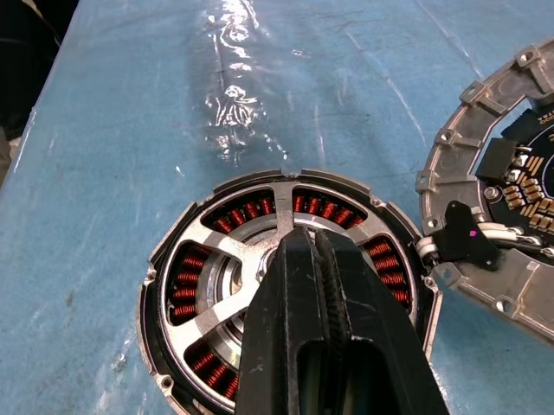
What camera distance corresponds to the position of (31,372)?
0.130 m

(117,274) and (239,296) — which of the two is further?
(117,274)

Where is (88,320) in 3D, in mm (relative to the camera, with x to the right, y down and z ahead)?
(-78, 47, 141)

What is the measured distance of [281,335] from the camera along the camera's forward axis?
2.34 inches

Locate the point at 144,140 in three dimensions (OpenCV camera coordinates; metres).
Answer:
(-0.079, -0.041, 0.205)

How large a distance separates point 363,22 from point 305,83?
96 mm

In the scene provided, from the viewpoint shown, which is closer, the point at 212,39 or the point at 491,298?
the point at 491,298

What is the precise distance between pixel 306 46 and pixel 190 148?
129mm

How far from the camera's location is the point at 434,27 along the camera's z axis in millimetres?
265

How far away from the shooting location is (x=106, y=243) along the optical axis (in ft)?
0.533

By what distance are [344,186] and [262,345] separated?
81 mm

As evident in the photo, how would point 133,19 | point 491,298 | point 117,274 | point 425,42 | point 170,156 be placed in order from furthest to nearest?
point 133,19
point 425,42
point 170,156
point 117,274
point 491,298

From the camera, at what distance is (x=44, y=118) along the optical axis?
22.8 cm

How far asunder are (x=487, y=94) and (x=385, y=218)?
0.053m

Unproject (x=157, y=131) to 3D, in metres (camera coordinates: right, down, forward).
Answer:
(-0.072, -0.047, 0.209)

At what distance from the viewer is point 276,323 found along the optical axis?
0.063m

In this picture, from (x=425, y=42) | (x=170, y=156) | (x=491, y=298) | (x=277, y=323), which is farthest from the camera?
(x=425, y=42)

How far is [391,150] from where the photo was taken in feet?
0.614

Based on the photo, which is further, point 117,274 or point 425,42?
point 425,42

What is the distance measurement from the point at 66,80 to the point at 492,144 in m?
0.279

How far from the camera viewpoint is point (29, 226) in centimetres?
17.2

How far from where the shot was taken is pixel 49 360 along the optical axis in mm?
132
